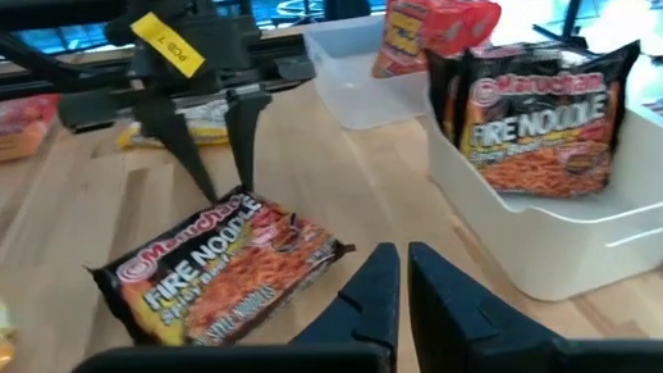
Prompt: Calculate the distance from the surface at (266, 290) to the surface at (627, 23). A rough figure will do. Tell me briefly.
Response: It comes to 3987 mm.

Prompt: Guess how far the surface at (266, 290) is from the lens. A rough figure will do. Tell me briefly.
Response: 261 mm.

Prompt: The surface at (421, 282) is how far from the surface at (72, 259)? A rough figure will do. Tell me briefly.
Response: roughly 340 mm

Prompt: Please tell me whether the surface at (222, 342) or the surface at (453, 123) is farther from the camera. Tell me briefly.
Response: I think the surface at (453, 123).

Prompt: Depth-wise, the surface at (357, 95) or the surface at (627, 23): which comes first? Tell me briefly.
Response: The nearer one is the surface at (357, 95).

